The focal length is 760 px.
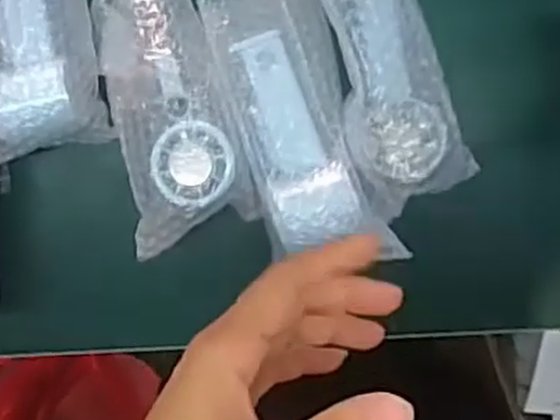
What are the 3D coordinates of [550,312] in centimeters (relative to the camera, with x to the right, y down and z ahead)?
(19.2, 7.0, 59.9)

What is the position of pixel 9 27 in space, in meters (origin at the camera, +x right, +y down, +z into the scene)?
(-0.188, -0.125, 0.493)

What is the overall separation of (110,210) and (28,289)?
9.0 centimetres

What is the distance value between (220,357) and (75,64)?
0.291 metres

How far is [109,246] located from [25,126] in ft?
0.485

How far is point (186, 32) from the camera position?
50.4 centimetres

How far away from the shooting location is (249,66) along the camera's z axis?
1.663ft

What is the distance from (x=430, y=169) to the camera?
0.496 meters

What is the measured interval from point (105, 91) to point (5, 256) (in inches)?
6.32

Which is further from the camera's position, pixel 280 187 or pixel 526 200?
pixel 526 200

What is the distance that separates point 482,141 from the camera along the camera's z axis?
625 millimetres

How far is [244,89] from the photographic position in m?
0.505

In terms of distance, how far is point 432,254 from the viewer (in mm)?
639

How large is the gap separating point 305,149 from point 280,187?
0.031 m

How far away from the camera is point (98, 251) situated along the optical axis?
617mm

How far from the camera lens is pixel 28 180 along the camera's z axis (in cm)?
58.3

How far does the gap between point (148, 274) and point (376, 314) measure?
12.22 inches

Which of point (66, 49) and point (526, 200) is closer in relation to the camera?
point (66, 49)

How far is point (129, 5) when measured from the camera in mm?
512

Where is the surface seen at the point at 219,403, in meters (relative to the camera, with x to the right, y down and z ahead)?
(-0.025, 0.072, 0.296)
